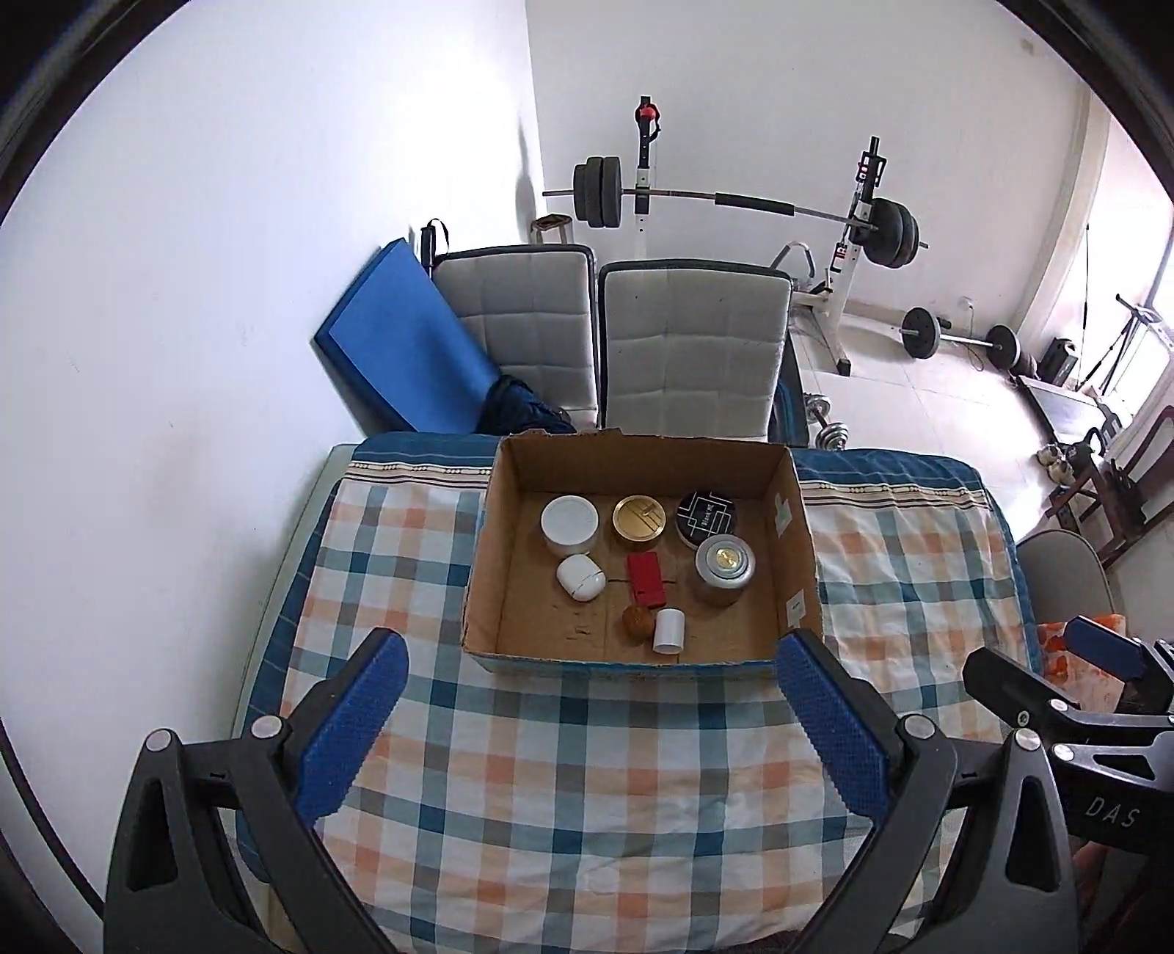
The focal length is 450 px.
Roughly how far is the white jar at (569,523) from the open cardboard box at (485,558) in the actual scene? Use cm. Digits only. 11.1
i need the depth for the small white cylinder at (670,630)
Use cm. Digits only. 44.2
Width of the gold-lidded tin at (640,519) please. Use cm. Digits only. 6.2
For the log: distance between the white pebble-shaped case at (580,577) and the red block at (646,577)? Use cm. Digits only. 7.5
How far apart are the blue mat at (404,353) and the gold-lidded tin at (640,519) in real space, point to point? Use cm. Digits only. 55.0
